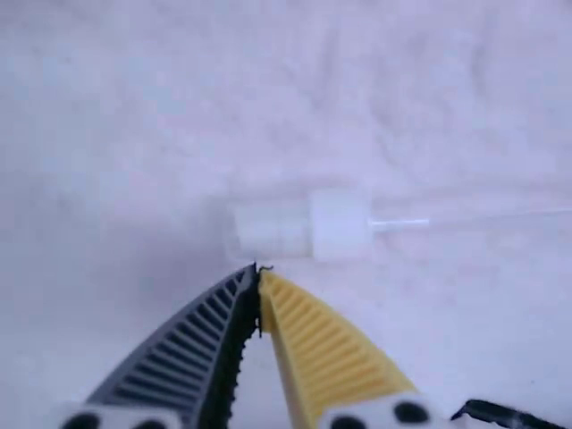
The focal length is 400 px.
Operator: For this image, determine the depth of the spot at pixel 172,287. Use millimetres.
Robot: about 141 millimetres
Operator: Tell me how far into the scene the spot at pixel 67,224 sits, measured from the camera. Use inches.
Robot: about 5.2 inches
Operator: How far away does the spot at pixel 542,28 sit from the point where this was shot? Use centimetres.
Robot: about 10.6 centimetres
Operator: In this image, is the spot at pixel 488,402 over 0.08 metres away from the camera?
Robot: yes
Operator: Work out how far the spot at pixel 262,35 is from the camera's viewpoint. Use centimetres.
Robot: about 10.8 centimetres
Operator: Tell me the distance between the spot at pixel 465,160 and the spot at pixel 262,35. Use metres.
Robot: about 0.069 metres
